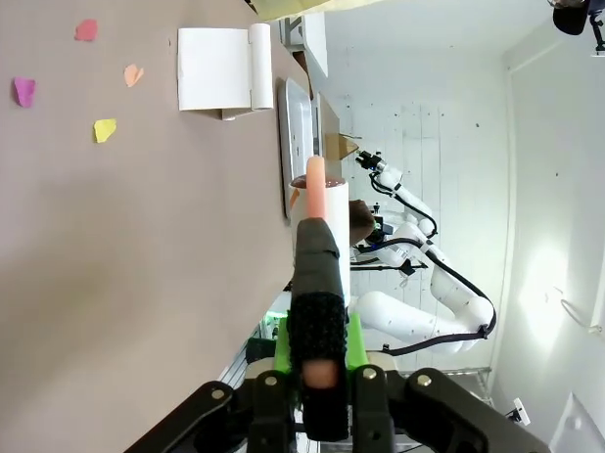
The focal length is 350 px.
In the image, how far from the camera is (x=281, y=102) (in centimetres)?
78.4

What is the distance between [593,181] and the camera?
1.918 metres

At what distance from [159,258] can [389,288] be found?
3.987m

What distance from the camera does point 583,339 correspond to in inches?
77.66

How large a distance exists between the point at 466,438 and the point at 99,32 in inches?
13.71

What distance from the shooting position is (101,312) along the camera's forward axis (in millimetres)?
249

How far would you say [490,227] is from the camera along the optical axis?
372.4 cm

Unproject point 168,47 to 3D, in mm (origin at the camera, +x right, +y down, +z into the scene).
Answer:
(-148, -199, 340)

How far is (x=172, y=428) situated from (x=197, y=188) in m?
0.365

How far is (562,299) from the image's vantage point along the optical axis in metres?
2.370

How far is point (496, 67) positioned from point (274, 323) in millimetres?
3961

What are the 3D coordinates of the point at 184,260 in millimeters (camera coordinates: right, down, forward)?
(-135, 38, 389)

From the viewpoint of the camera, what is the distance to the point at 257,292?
638 mm

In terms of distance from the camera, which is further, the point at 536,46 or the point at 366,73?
the point at 366,73

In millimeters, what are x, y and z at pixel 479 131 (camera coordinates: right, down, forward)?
(2016, -1117, 3627)

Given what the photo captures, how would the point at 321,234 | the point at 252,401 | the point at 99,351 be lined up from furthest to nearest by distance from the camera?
the point at 99,351 → the point at 321,234 → the point at 252,401

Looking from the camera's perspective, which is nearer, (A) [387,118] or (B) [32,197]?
(B) [32,197]

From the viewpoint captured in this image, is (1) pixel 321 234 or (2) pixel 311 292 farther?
(1) pixel 321 234

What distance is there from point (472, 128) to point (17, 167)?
13.845 ft

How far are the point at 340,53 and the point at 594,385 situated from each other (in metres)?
4.319

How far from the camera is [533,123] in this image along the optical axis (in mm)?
2854

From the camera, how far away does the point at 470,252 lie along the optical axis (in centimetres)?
386.3

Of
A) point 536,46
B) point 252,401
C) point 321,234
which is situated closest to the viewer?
point 252,401
